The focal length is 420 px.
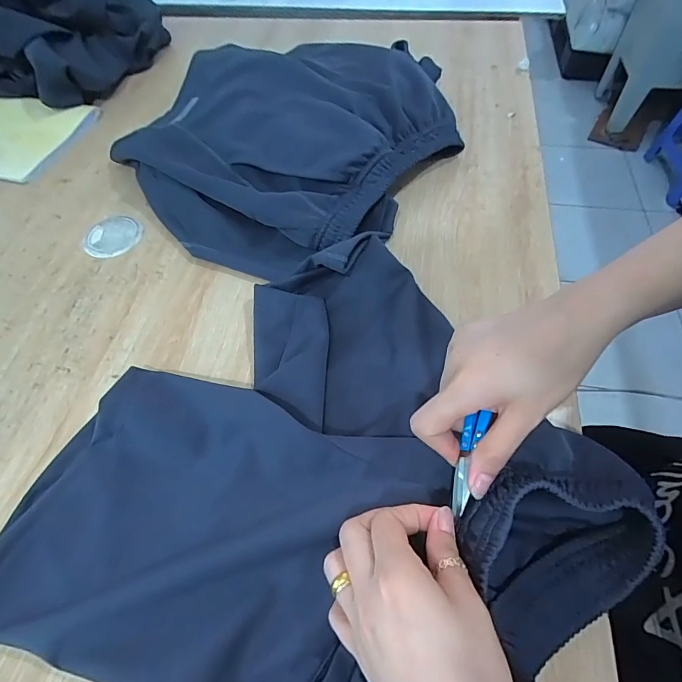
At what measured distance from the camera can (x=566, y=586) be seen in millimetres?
267

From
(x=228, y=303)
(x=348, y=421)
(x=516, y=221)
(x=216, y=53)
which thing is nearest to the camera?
(x=348, y=421)

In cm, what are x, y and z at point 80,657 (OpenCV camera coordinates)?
(-15.6, 19.0, 25.4)

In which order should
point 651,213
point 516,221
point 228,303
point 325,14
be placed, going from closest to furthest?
point 228,303 → point 516,221 → point 325,14 → point 651,213

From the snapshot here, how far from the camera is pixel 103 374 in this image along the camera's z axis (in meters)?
0.39

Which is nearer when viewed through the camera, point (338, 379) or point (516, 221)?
point (338, 379)

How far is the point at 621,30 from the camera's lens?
173.6 cm

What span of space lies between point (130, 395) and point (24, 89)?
2.046 ft

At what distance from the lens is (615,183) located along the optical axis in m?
1.68

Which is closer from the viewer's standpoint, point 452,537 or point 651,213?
point 452,537

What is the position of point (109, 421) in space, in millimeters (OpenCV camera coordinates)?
(-190, 66, 344)

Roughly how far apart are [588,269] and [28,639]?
1601 millimetres

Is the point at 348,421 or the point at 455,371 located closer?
the point at 455,371

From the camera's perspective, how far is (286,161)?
1.536 feet

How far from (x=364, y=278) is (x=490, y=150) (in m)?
0.29

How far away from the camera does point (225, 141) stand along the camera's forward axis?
1.597ft

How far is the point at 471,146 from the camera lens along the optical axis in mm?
540

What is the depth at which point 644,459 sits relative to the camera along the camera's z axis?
35.8 cm

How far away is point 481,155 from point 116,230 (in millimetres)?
460

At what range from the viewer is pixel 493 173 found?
0.52m

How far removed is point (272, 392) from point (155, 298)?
184 millimetres

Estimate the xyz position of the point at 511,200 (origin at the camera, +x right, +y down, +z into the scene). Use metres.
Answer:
(0.200, -0.166, 0.487)

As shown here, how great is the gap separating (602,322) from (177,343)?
1.145 feet
